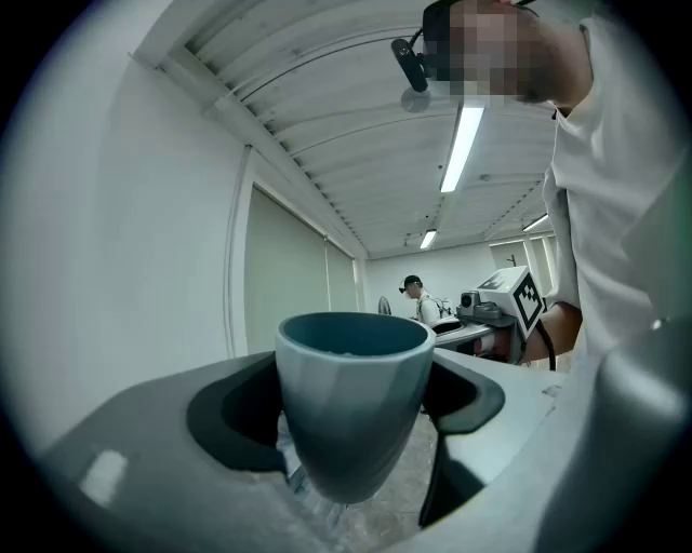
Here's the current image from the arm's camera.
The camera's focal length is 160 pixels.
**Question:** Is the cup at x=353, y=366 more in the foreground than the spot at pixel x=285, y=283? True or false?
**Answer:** true

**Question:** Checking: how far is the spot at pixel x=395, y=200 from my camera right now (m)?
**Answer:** It's about 2.395 m away.

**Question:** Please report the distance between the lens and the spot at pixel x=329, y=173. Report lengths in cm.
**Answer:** I'd estimate 174.8 cm.

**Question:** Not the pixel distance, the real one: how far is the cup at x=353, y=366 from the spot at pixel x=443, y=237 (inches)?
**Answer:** I'd say 189.1 in.

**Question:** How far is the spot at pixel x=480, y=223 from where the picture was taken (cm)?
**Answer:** The spot at pixel x=480, y=223 sits about 312.8 cm away.

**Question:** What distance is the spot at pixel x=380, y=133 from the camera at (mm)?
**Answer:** Roughly 1241 mm.

